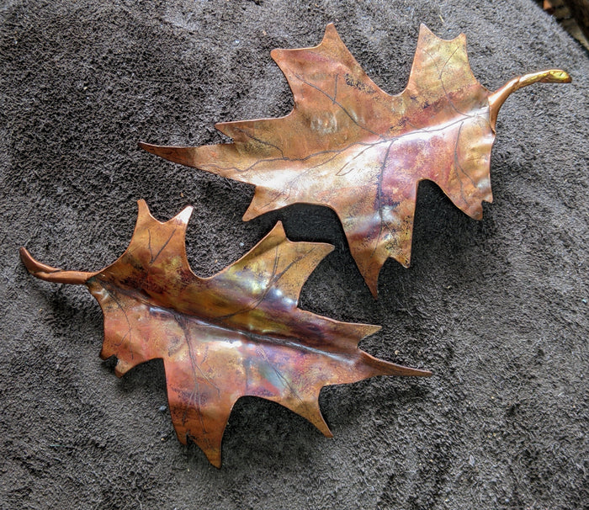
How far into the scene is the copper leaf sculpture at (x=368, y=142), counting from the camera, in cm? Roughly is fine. 21 cm.
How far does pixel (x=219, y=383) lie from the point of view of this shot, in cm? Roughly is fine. 21 cm.
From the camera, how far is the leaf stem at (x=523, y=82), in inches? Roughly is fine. 8 in.
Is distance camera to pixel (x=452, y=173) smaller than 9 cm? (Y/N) N.
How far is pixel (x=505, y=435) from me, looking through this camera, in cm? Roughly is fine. 22 cm.
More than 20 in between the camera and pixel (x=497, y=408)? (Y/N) N.
